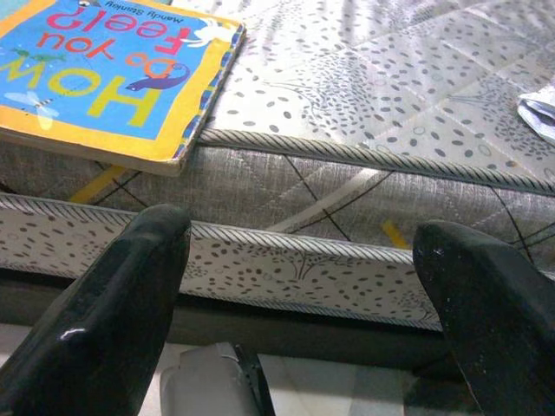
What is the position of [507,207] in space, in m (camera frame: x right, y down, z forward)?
(0.154, -0.002, 0.243)

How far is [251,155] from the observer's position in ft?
0.776

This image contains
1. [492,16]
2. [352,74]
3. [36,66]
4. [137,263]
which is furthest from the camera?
[492,16]

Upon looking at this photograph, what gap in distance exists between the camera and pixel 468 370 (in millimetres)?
76

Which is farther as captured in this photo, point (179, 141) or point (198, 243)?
point (198, 243)

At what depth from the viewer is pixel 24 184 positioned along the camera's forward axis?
0.806ft

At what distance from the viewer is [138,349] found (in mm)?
68

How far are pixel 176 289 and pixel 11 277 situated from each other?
0.383 metres

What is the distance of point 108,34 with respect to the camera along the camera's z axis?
0.896 ft

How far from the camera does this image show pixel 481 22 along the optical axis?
0.395 metres

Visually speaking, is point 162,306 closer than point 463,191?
Yes

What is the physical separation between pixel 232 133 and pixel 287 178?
4.7cm

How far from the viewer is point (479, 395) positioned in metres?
0.073

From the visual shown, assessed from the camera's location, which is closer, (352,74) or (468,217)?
(468,217)

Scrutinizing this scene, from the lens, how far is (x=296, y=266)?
29.5 centimetres

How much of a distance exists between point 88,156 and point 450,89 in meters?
0.286

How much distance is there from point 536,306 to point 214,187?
20.4 centimetres

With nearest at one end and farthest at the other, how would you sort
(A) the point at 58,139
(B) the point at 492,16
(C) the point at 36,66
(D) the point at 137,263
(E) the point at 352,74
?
(D) the point at 137,263
(A) the point at 58,139
(C) the point at 36,66
(E) the point at 352,74
(B) the point at 492,16

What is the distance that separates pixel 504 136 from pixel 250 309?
29.0cm

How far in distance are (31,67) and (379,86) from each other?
10.05 inches

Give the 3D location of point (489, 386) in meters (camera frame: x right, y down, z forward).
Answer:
(0.040, 0.034, 0.069)

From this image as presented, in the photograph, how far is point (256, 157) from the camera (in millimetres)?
237

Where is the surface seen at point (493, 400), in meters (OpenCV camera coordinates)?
(0.040, 0.037, 0.068)
